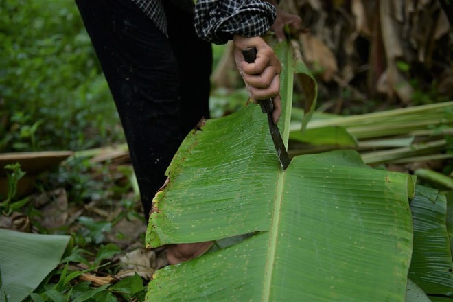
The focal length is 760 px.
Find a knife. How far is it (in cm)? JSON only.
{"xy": [268, 110], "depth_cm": 125.8}
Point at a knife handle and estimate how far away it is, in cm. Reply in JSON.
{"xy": [250, 60], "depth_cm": 121.6}
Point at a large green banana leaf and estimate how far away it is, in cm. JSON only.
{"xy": [283, 216], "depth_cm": 120.7}
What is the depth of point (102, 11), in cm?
137.6
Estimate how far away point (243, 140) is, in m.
1.404
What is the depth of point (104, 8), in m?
1.373
